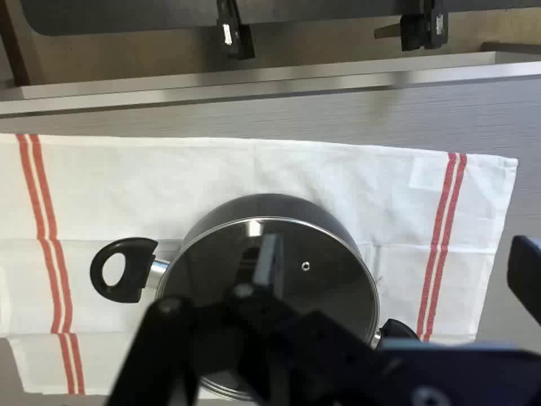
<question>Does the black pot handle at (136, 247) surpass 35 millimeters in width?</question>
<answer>Yes</answer>
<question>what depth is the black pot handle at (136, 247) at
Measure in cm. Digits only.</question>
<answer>44</answer>
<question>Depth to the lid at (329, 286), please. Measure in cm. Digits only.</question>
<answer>44</answer>
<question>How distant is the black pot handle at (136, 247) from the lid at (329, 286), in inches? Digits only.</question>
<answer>8</answer>
